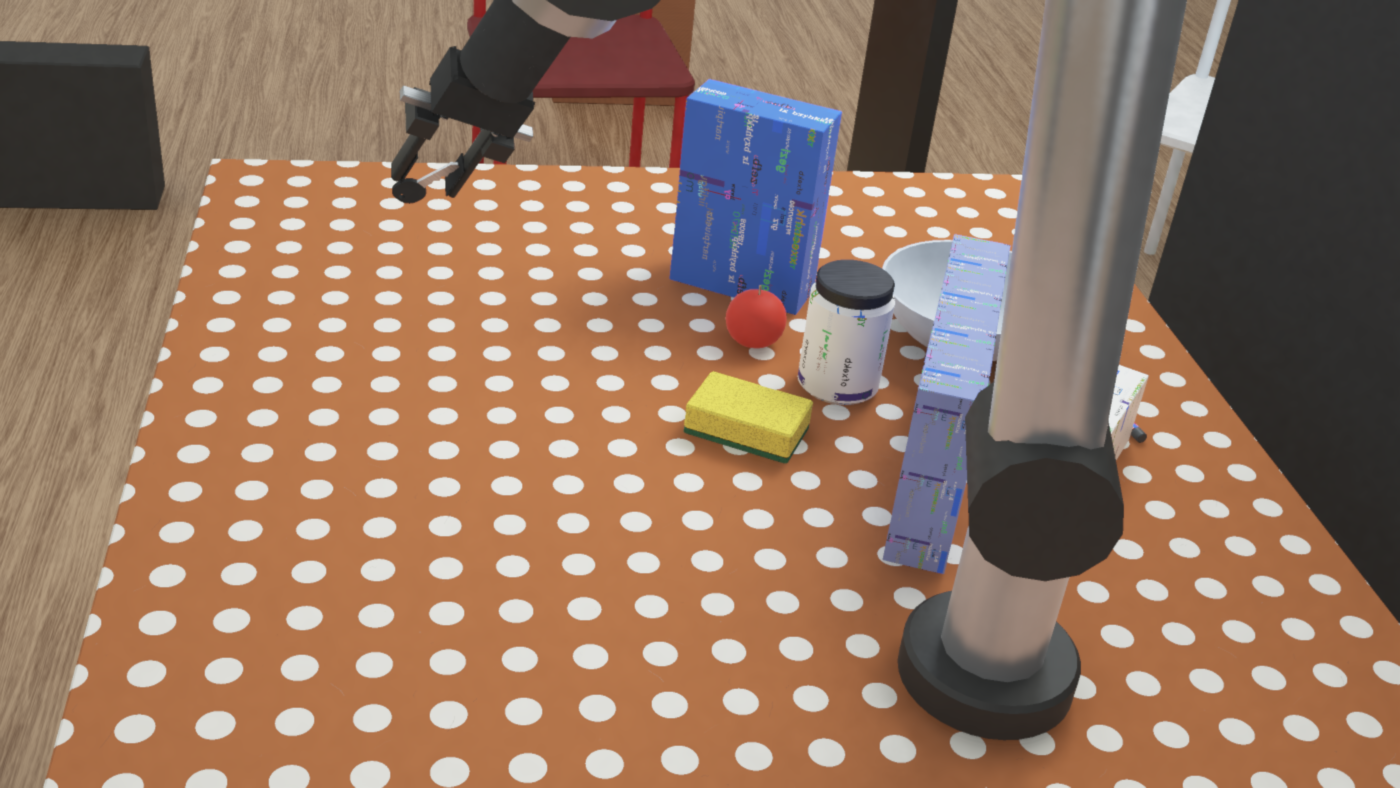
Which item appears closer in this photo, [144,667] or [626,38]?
[144,667]

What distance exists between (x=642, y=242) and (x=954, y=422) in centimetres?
61.1

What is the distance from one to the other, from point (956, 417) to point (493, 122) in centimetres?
44.7

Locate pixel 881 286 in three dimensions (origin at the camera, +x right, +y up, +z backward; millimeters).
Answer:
(169, 100, -1389)

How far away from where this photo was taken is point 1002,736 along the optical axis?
3.545 ft

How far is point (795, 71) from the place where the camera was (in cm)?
447.5

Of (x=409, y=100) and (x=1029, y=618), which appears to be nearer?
(x=409, y=100)

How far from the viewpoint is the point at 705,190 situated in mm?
1539

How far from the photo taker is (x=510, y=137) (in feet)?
3.04

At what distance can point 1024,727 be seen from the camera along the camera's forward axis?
107.8 cm

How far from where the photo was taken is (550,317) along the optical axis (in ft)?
4.99

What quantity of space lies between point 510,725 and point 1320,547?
0.74 metres

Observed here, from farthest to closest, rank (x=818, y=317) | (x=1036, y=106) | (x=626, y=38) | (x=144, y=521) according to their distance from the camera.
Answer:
(x=626, y=38) > (x=818, y=317) > (x=144, y=521) > (x=1036, y=106)

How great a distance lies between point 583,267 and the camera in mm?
1615

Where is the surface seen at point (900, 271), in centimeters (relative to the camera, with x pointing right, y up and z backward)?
(21.3, 13.0, -158.0)

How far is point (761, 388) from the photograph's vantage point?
139.0 cm

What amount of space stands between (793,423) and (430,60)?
10.532 feet
